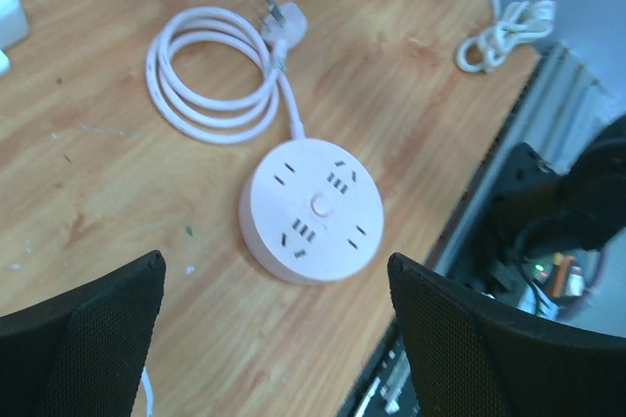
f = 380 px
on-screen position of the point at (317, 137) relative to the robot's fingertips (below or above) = above
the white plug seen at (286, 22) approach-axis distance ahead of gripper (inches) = 8.5
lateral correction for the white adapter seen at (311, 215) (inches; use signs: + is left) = -0.9
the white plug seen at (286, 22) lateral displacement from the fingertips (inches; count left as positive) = -0.2
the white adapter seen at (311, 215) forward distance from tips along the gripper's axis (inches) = 3.1
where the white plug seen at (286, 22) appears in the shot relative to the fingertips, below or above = above
